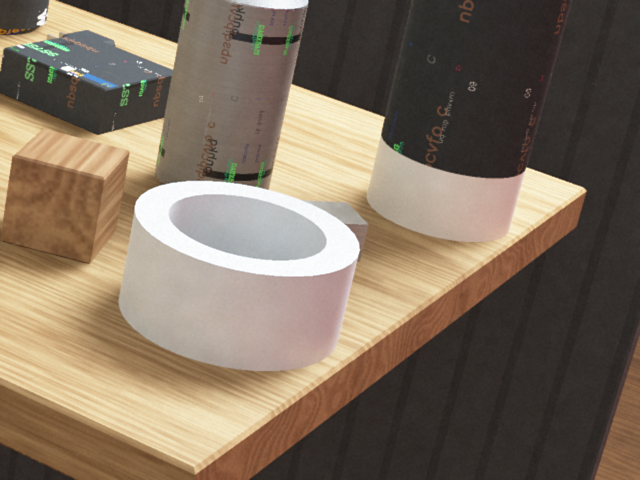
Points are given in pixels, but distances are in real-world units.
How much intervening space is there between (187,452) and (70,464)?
0.053 m

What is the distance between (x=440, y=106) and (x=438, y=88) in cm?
1.0

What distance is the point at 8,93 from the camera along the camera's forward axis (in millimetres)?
1015

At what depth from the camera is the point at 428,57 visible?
36.22 inches

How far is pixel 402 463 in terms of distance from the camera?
1.521 m

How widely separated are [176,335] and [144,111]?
1.003 feet

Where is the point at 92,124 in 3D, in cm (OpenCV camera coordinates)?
(-13.6, -6.9, 98.6)

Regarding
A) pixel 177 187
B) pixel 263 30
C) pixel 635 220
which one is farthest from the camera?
pixel 635 220

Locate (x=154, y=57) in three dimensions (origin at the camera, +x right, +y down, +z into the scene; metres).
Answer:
(-0.116, -0.128, 1.157)

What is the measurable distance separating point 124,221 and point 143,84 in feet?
0.519

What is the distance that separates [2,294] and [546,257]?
2.383 feet

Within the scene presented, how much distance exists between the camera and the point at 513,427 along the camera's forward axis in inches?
57.47

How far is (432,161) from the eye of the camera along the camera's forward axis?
0.933 m

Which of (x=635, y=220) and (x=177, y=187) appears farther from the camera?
(x=635, y=220)

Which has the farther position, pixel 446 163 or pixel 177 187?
pixel 446 163

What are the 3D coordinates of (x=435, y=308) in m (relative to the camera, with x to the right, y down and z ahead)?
(0.061, 0.036, 0.872)

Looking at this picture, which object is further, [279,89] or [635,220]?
[635,220]

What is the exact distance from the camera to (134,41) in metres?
1.183

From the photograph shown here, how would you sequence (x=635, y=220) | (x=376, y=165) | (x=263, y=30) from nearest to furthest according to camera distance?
(x=263, y=30), (x=376, y=165), (x=635, y=220)

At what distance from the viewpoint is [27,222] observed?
81.0 centimetres

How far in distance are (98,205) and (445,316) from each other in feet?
0.680

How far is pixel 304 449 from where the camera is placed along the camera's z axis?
5.138ft

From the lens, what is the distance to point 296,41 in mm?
900
